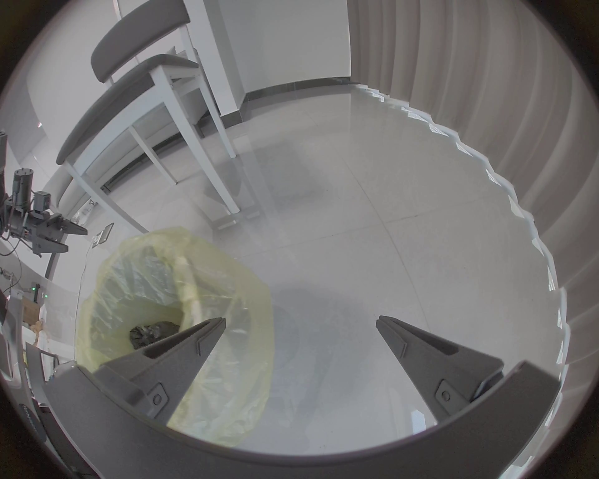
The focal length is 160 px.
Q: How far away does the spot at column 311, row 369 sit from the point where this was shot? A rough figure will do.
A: I'd estimate 10 in.
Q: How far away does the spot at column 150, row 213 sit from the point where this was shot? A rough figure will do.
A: I'd estimate 23 in.
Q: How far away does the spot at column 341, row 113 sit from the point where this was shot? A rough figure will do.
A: I'd estimate 31 in.
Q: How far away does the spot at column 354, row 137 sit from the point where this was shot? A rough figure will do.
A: I'd estimate 25 in.
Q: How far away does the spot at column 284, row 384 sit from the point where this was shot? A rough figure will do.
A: I'd estimate 10 in.
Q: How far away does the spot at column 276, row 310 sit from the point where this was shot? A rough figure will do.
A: I'd estimate 13 in.
